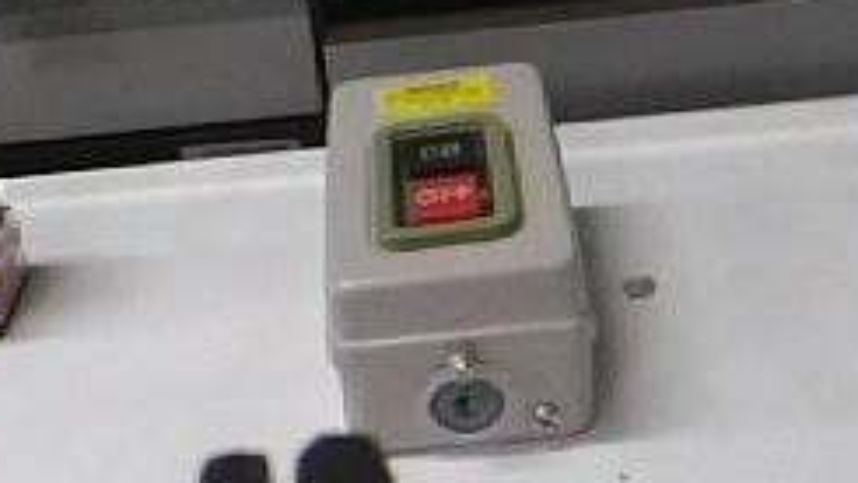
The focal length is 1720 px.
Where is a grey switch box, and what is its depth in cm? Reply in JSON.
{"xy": [464, 323], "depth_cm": 37.6}
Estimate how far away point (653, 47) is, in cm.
51.8
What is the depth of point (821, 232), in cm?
45.3
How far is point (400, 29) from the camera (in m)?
0.522
